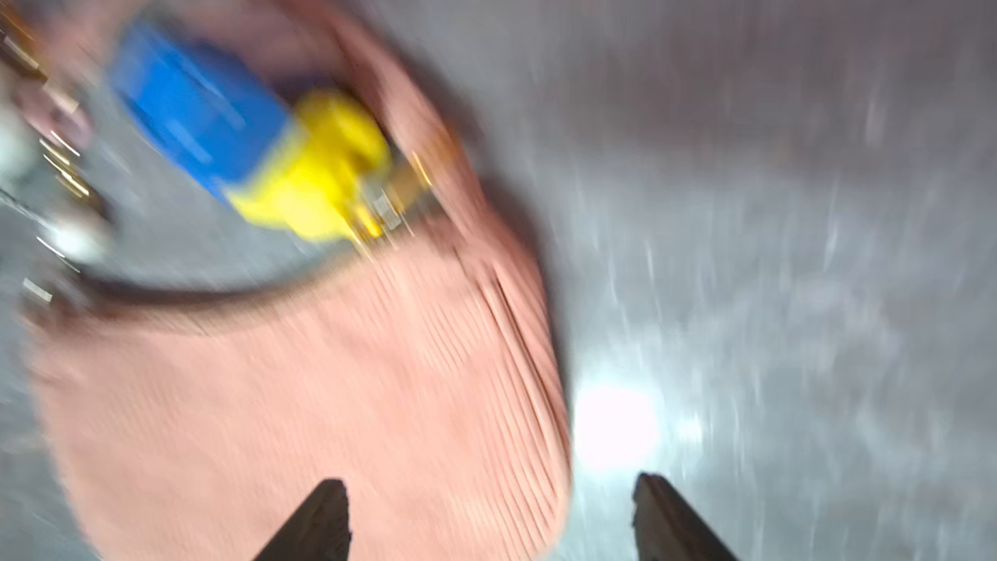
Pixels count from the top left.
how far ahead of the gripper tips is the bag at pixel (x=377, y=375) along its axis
9.1cm.
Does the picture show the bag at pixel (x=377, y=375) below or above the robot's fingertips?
Above.
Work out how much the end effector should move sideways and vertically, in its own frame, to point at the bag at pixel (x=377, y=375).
Left by 4.8cm; down by 4.9cm.
